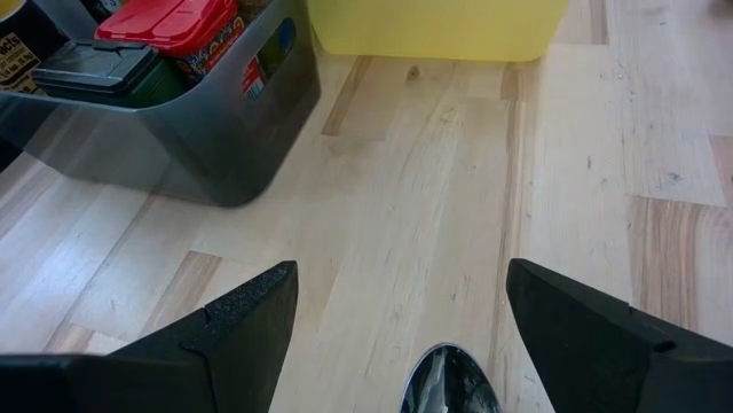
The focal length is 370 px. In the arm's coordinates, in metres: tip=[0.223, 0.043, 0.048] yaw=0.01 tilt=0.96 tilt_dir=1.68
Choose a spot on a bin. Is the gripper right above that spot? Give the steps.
Bin: pixel (197, 148)
Where the gripper would land: (415, 337)
Error right in the picture ≈ -0.097 m
Error up in the picture ≈ 0.080 m
Picture right, in the arm's axes = (cos(yaw), sin(yaw)) = (cos(0.01), sin(0.01)) = (1.000, 0.010)
Picture up, in the arm's axes = (-sin(yaw), cos(yaw)) = (-0.010, 1.000)
Move = error right × picture right + error up × picture up = -0.097 × (1.000, 0.010) + 0.080 × (-0.010, 1.000) = (-0.098, 0.079) m
Target = tip + move = (0.223, 0.043) + (-0.098, 0.079) = (0.125, 0.122) m
Distance to move = √((-0.098)² + 0.079²) = 0.126 m
Lined up (within 0.02 m)? 0.126 ≥ 0.02, so no
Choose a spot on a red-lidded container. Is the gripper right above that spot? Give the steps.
Red-lidded container: pixel (191, 28)
Where the gripper would land: (415, 337)
Error right in the picture ≈ -0.091 m
Error up in the picture ≈ 0.120 m
Picture right, in the arm's axes = (cos(yaw), sin(yaw)) = (cos(0.01), sin(0.01)) = (1.000, 0.010)
Picture up, in the arm's axes = (-sin(yaw), cos(yaw)) = (-0.010, 1.000)
Move = error right × picture right + error up × picture up = -0.091 × (1.000, 0.010) + 0.120 × (-0.010, 1.000) = (-0.092, 0.119) m
Target = tip + move = (0.223, 0.043) + (-0.092, 0.119) = (0.131, 0.162) m
Distance to move = √((-0.092)² + 0.119²) = 0.150 m
Lined up (within 0.02 m)? 0.150 ≥ 0.02, so no
